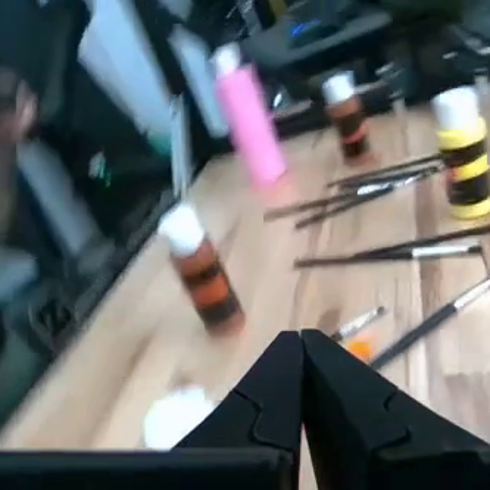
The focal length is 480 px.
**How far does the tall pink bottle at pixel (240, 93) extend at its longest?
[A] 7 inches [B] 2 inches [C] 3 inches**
A

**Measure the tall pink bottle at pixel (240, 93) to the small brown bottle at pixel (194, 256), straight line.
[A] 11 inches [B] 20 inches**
A

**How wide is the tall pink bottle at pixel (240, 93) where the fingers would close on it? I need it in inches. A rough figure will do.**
2 inches

